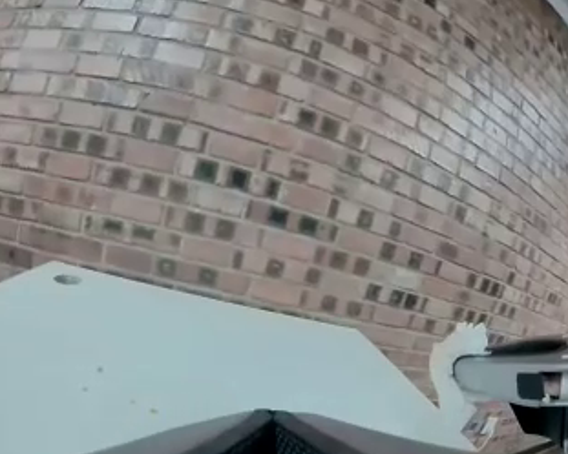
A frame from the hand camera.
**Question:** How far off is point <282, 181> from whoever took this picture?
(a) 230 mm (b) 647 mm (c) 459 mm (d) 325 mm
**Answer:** b

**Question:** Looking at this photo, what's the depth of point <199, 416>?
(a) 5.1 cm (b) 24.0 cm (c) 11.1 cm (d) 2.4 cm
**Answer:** b

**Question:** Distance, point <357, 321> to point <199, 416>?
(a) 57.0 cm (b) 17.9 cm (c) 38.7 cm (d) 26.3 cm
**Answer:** a

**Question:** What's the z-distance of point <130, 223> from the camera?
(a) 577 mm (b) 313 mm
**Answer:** a

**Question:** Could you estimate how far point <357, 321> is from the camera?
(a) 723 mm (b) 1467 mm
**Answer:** a

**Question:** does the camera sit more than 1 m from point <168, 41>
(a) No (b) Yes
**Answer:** a

